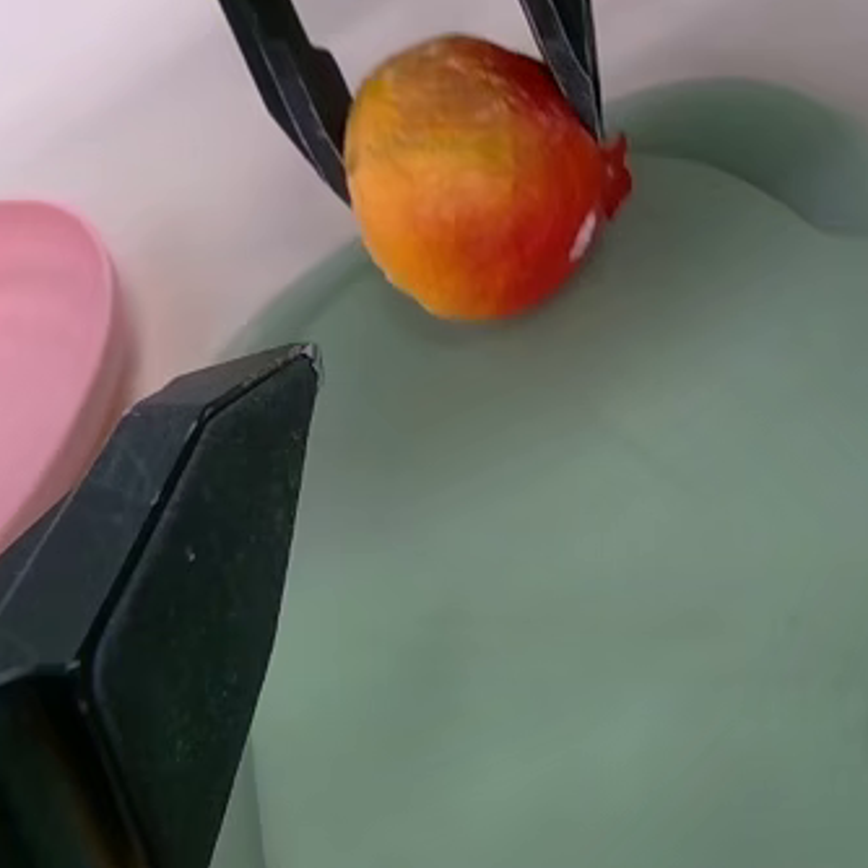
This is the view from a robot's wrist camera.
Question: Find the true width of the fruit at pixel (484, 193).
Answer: 6.7 cm

